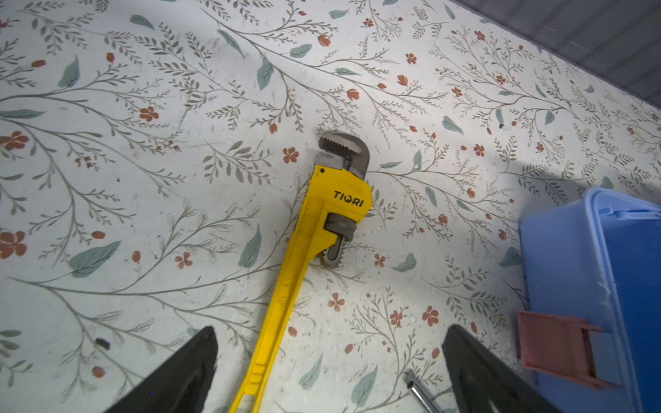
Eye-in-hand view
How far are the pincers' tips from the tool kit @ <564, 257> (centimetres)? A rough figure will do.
26 centimetres.

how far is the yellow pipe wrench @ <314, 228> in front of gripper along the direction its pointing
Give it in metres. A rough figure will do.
0.11 metres.

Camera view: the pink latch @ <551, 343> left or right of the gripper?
Right.

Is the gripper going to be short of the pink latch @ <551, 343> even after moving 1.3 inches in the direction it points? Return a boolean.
True

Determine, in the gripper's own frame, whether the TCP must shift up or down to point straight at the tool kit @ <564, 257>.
Down.

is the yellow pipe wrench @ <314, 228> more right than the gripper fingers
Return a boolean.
False

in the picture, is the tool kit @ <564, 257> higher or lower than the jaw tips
Higher.

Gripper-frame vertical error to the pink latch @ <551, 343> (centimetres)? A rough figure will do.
Down by 11 centimetres.

